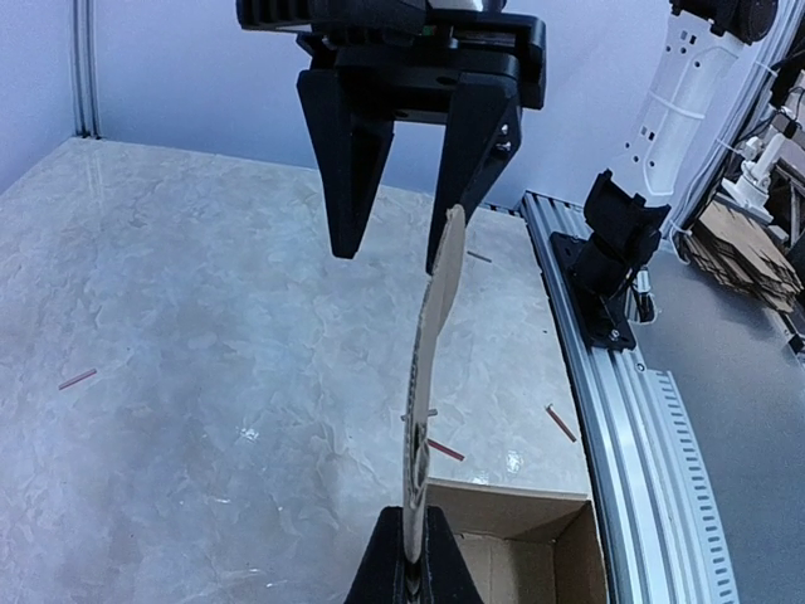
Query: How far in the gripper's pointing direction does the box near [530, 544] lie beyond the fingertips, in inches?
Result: 4.2
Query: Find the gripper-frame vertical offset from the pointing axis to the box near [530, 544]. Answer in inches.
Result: down 7.2
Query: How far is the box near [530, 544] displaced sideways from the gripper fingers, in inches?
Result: right 3.4
